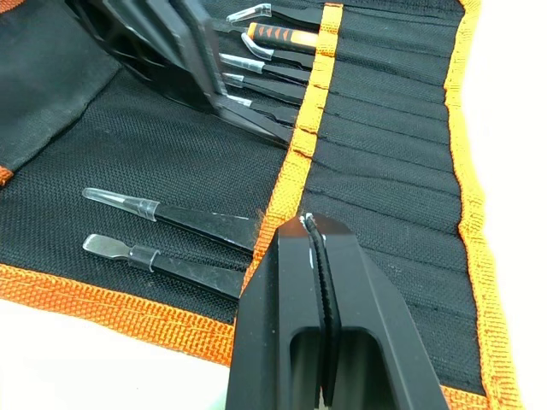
1. depth of the point at (432, 40)
(Unit: cm) Use a full sentence.
The camera is separated from the point at (432, 40) by 19.1 cm.
2. depth of the point at (366, 57)
(Unit: cm) Use a full sentence.
The camera is separated from the point at (366, 57) by 18.2 cm.
3. depth of the point at (369, 171)
(Unit: cm) Use a full sentence.
The camera is separated from the point at (369, 171) by 13.4 cm.
4. depth of the point at (427, 38)
(Unit: cm) Use a full sentence.
The camera is separated from the point at (427, 38) by 19.2 cm.
5. depth of the point at (141, 386)
(Unit: cm) Use a full sentence.
The camera is separated from the point at (141, 386) by 9.1 cm.
6. depth of the point at (227, 269)
(Unit: cm) Use a full sentence.
The camera is separated from the point at (227, 269) by 10.8 cm.
7. Give the depth of the point at (497, 223) relative to the camera. (Unit: cm) Use a full sentence.
Seen from the camera, the point at (497, 223) lies at a depth of 12.3 cm.
